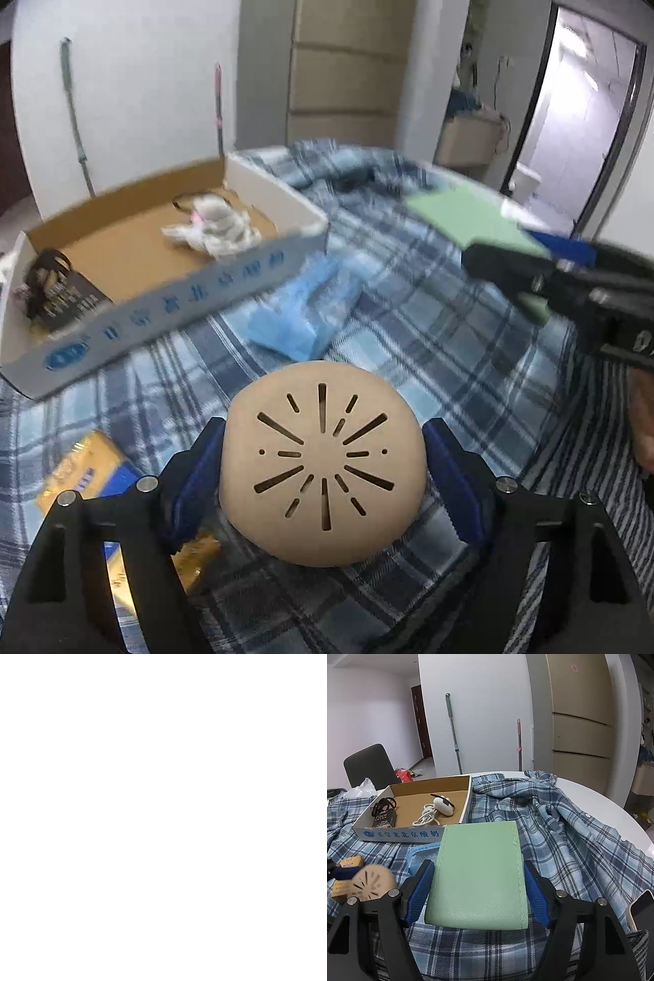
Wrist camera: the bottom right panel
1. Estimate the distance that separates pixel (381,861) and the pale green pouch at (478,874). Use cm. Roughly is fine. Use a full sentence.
Going straight from pixel (381,861) to the pale green pouch at (478,874) covers 20 centimeters.
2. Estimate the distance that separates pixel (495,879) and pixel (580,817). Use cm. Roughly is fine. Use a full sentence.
Going straight from pixel (495,879) to pixel (580,817) covers 18 centimeters.
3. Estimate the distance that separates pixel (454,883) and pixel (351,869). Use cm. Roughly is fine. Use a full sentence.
Going straight from pixel (454,883) to pixel (351,869) covers 16 centimeters.
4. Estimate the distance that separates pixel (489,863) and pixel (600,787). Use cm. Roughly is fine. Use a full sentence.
Going straight from pixel (489,863) to pixel (600,787) covers 128 centimeters.
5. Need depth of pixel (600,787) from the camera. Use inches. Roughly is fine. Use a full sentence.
The range from the camera to pixel (600,787) is 39 inches.
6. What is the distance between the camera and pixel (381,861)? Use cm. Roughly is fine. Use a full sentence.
Seen from the camera, pixel (381,861) lies at a depth of 20 centimeters.
